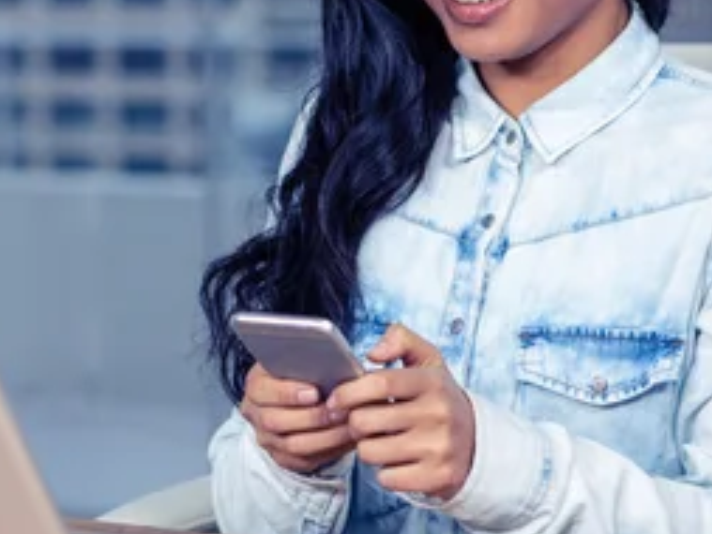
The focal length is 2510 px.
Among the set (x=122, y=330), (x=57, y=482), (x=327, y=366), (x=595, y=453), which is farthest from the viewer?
(x=122, y=330)

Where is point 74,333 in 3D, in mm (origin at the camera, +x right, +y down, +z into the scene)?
(-661, 156, 5879)

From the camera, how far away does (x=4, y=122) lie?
20.7 feet

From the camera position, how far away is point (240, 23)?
5.98 metres

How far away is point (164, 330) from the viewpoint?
5.74 meters

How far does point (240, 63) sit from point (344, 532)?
4184 millimetres

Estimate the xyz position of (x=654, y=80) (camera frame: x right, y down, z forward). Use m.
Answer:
(0.20, -0.13, 1.72)

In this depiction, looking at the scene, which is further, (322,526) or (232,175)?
(232,175)

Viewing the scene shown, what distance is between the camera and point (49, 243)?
6124 millimetres

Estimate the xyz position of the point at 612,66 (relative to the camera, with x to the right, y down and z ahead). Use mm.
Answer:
(172, -136, 1699)

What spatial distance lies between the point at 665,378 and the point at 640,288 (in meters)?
0.06

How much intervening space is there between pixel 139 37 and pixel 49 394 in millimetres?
960

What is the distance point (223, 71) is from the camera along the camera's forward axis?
5333 millimetres

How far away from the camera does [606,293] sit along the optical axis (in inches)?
64.9

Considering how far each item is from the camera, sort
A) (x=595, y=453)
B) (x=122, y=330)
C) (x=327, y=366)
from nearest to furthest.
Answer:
1. (x=327, y=366)
2. (x=595, y=453)
3. (x=122, y=330)

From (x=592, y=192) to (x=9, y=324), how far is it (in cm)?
442

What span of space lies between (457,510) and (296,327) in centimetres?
29

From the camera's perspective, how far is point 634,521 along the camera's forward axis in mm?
1495

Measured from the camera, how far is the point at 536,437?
144 centimetres

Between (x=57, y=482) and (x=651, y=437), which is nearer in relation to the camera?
(x=651, y=437)

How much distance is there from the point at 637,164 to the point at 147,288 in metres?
4.24

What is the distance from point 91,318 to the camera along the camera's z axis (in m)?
5.87
